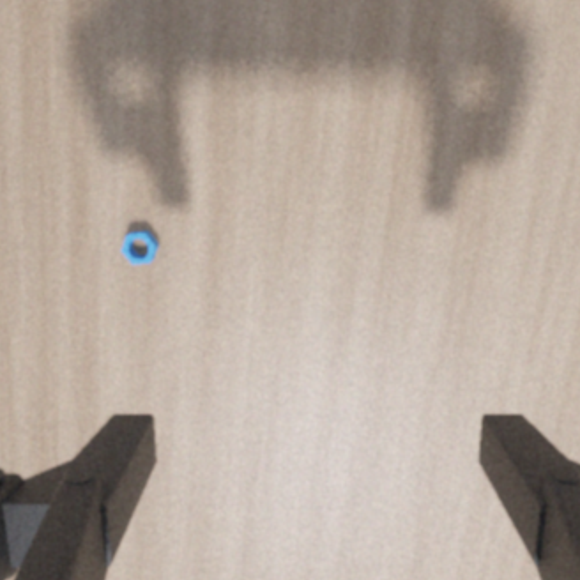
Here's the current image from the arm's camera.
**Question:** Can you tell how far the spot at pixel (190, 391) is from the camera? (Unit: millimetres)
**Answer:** The camera is 202 mm from the spot at pixel (190, 391).

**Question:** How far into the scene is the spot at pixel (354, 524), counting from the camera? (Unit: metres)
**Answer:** 0.214 m, roughly.

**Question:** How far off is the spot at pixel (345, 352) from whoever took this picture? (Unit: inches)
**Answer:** That's 7.7 in.

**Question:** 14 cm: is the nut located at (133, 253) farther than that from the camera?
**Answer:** yes

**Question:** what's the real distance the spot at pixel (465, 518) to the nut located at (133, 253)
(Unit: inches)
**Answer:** roughly 5.9 in

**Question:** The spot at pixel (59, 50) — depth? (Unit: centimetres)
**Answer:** The depth is 17.4 cm.

